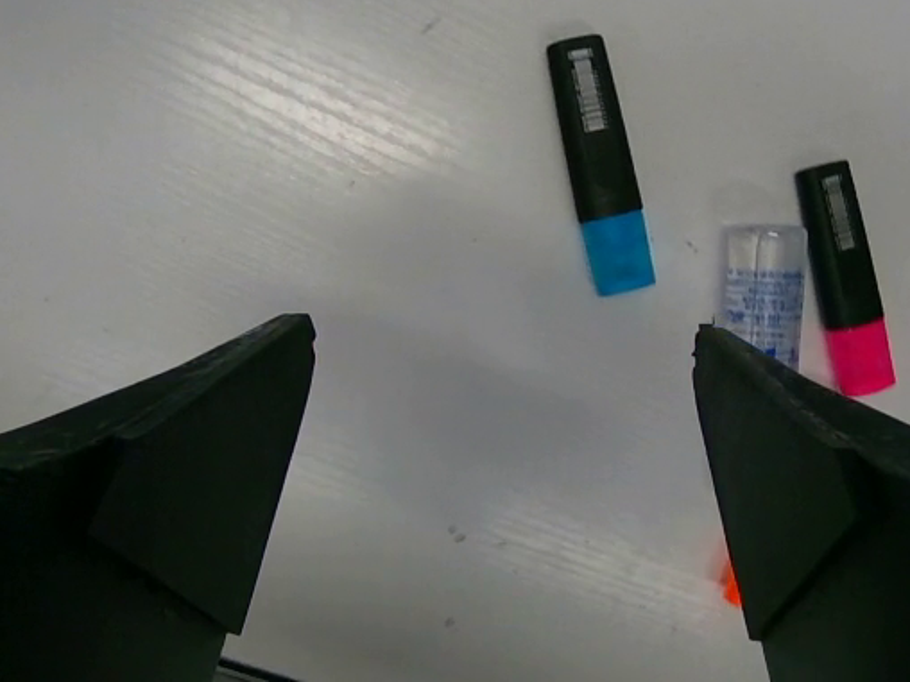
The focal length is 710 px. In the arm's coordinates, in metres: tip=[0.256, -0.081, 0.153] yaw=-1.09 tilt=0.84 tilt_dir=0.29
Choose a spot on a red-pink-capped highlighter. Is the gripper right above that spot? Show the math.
Red-pink-capped highlighter: at (842, 271)
Going straight down, the gripper lands at: (439, 277)
Gap right in the picture: about 0.173 m
Gap up in the picture: about 0.003 m
Picture right, in the arm's axes = (cos(yaw), sin(yaw)) = (cos(-1.09), sin(-1.09)) = (0.462, -0.887)
Picture up, in the arm's axes = (-sin(yaw), cos(yaw)) = (0.887, 0.462)
Move = gap right * picture right + gap up * picture up = 0.173 * (0.462, -0.887) + 0.003 * (0.887, 0.462) = (0.083, -0.152) m
New position = tip + move = (0.256, -0.081) + (0.083, -0.152) = (0.339, -0.233) m
Distance to move = sqrt(0.083^2 + (-0.152)^2) = 0.173 m
Lined up (within 0.02 m)? 0.173 >= 0.02, so no
